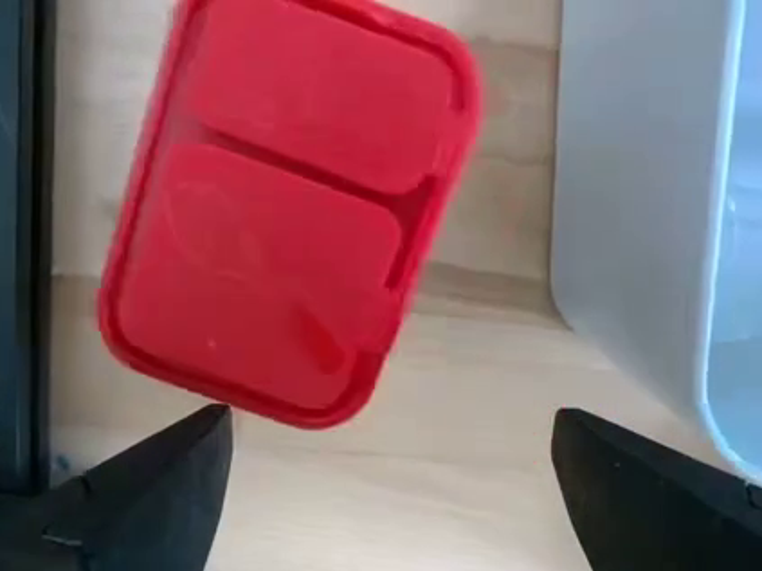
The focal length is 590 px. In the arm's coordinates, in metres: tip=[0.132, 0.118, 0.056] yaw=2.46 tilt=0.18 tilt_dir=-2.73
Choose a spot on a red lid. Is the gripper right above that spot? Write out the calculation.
Red lid: pixel (292, 206)
Where the gripper would land: (351, 348)
Offset right in the image ≈ -0.018 m
Offset up in the image ≈ 0.042 m
Image right, in the arm's axes = (cos(yaw), sin(yaw)) = (cos(2.46), sin(2.46)) = (-0.777, 0.630)
Image up, in the arm's axes = (-sin(yaw), cos(yaw)) = (-0.630, -0.777)
Move = offset right · image right + offset up · image up = -0.018 · (-0.777, 0.630) + 0.042 · (-0.630, -0.777) = (-0.012, -0.044) m
New position = tip + move = (0.132, 0.118) + (-0.012, -0.044) = (0.120, 0.074) m
Distance to move = √((-0.012)² + (-0.044)²) = 0.046 m
Lined up (within 0.02 m)? 0.046 ≥ 0.02, so no
